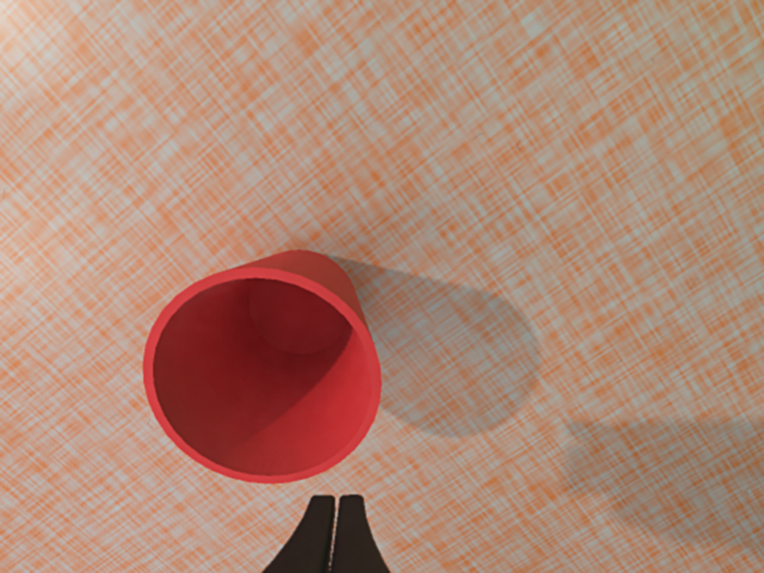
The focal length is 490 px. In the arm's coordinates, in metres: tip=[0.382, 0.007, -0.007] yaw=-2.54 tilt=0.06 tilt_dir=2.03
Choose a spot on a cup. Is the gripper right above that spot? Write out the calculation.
Cup: at (265, 369)
Going straight down, the gripper lands at: (349, 402)
Error right in the picture: about -0.038 m
Error up in the picture: about -0.004 m
Picture right, in the arm's axes = (cos(yaw), sin(yaw)) = (cos(-2.54), sin(-2.54)) = (-0.824, -0.566)
Picture up, in the arm's axes = (-sin(yaw), cos(yaw)) = (0.566, -0.824)
Move = error right * picture right + error up * picture up = -0.038 * (-0.824, -0.566) + (-0.004) * (0.566, -0.824) = (0.029, 0.025) m
Target = tip + move = (0.382, 0.007) + (0.029, 0.025) = (0.411, 0.032) m
Length of the move = sqrt(0.029^2 + 0.025^2) = 0.038 m
Lined up (within 0.02 m)? 0.038 >= 0.02, so no
